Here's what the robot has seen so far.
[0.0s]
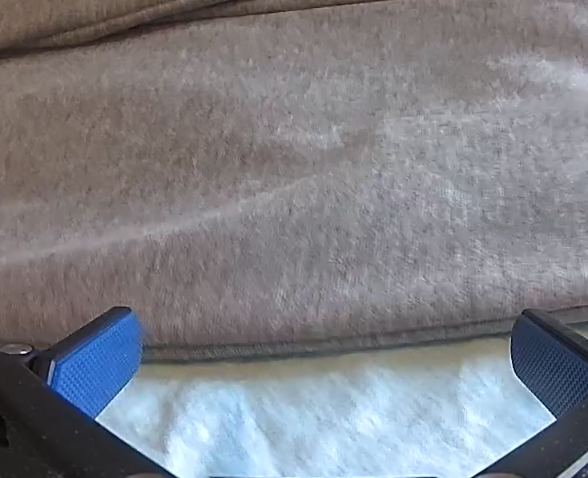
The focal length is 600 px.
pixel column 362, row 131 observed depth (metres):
0.280
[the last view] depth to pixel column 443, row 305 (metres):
0.210
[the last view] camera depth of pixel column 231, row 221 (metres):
0.233
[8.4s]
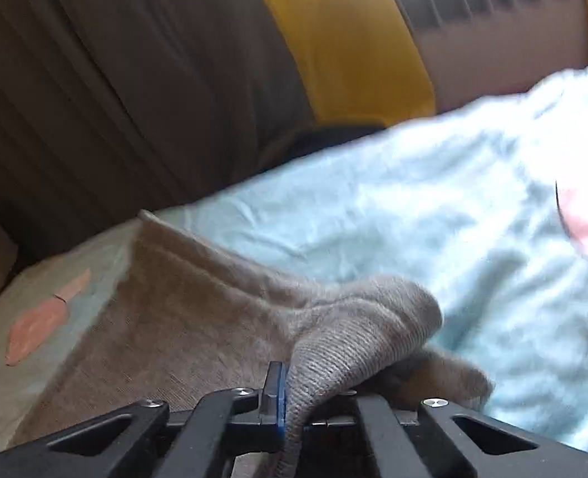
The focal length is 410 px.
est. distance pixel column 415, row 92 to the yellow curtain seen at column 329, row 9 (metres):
0.280
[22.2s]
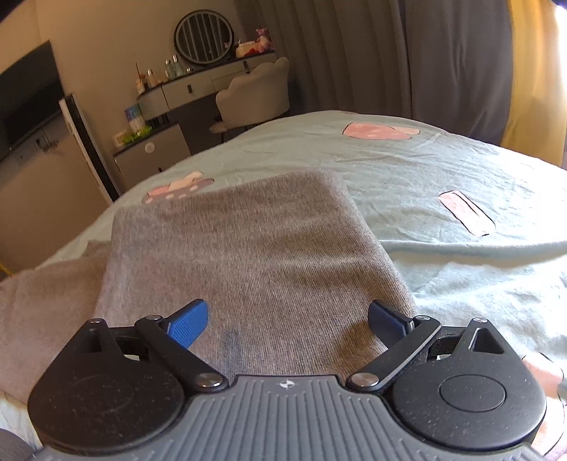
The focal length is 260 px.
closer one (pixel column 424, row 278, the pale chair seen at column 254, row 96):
pixel column 424, row 278
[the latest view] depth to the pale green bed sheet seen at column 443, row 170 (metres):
0.272
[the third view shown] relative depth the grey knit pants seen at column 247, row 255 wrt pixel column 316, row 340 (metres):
0.058
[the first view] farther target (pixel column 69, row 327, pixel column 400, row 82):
pixel column 400, row 82
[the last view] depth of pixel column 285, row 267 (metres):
0.184
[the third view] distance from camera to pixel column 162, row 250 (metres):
0.208
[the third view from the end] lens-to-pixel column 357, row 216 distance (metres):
0.232
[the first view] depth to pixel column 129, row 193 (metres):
0.278
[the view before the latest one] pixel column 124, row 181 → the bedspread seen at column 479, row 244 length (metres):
1.197
